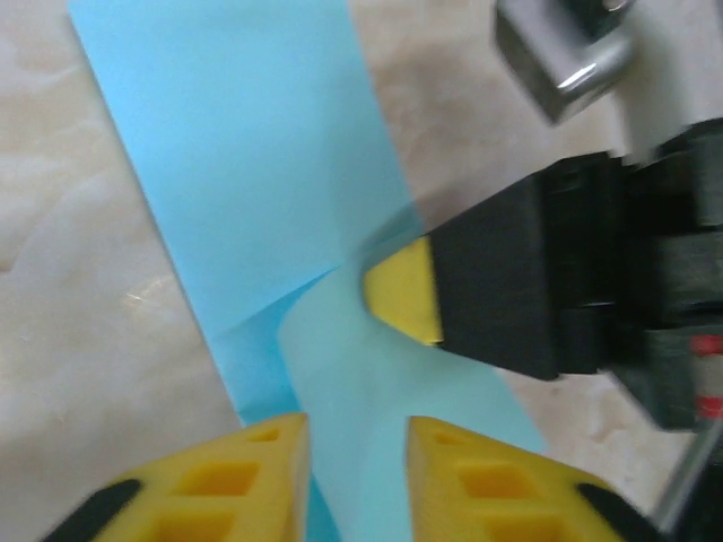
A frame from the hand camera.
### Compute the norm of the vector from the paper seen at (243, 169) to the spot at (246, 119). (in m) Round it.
roughly 0.02 m

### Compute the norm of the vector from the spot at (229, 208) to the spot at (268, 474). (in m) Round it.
roughly 0.10 m

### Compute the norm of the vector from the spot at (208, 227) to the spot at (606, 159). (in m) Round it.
roughly 0.12 m

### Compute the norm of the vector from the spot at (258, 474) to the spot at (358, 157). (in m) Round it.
roughly 0.13 m

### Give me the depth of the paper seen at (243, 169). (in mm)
147 mm, roughly.

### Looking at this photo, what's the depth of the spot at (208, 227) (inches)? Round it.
5 in or so.

